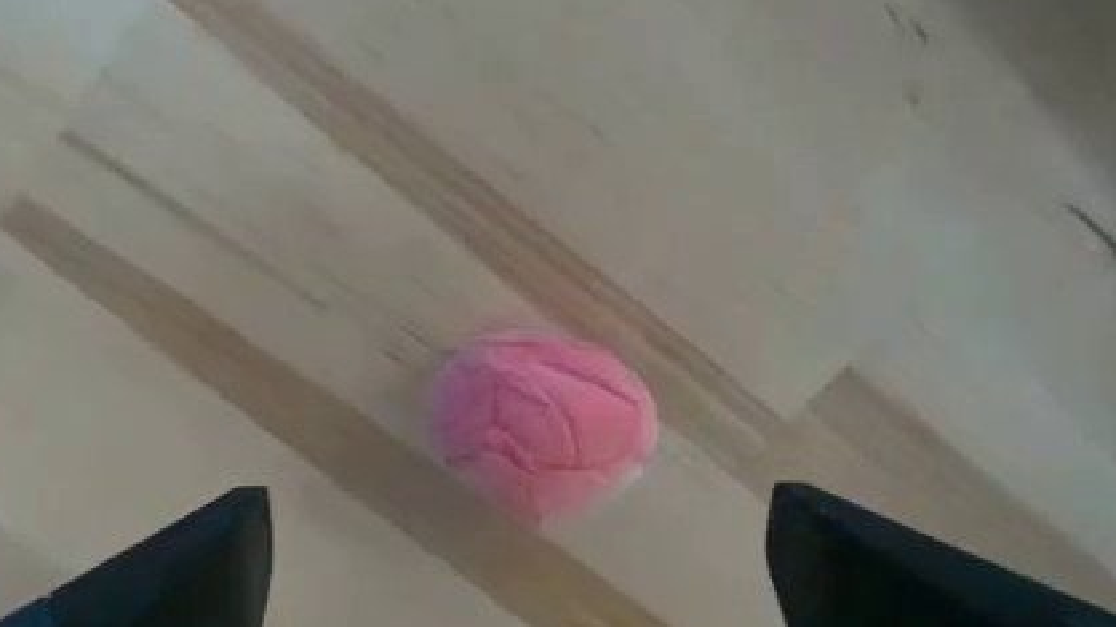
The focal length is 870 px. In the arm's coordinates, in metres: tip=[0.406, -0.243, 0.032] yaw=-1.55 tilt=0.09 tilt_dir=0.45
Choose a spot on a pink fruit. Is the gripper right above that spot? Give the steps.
Pink fruit: pixel (543, 406)
Spot straight below the gripper: (528, 461)
Offset right in the picture ≈ 0.002 m
Offset up in the picture ≈ 0.009 m
Picture right, in the arm's axes = (cos(yaw), sin(yaw)) = (cos(-1.55), sin(-1.55)) = (0.021, -1.000)
Picture up, in the arm's axes = (-sin(yaw), cos(yaw)) = (1.000, 0.021)
Move = offset right × picture right + offset up × picture up = 0.002 × (0.021, -1.000) + 0.009 × (1.000, 0.021) = (0.009, -0.002) m
Target = tip + move = (0.406, -0.243) + (0.009, -0.002) = (0.415, -0.245) m
Length of the move = √(0.009² + (-0.002)²) = 0.009 m
Lined up (within 0.02 m)? 0.009 < 0.02, so yes
